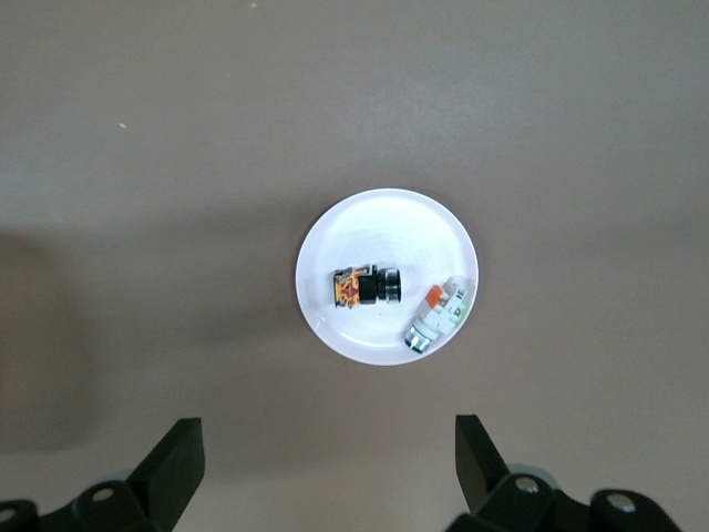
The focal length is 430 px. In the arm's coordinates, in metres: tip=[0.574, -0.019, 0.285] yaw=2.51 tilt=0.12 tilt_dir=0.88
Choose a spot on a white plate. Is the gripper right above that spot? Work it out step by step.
White plate: at (388, 227)
Where the gripper would land: (345, 261)
Error right in the image ≈ 0.045 m
Error up in the image ≈ 0.035 m
Image right, in the arm's axes = (cos(yaw), sin(yaw)) = (cos(2.51), sin(2.51)) = (-0.807, 0.590)
Image up, in the arm's axes = (-sin(yaw), cos(yaw)) = (-0.590, -0.807)
Move = error right * image right + error up * image up = 0.045 * (-0.807, 0.590) + 0.035 * (-0.590, -0.807) = (-0.057, -0.002) m
Target = tip + move = (0.574, -0.019) + (-0.057, -0.002) = (0.517, -0.021) m
Length of the move = sqrt((-0.057)^2 + (-0.002)^2) = 0.057 m
Lined up (within 0.02 m)? 0.057 >= 0.02, so no
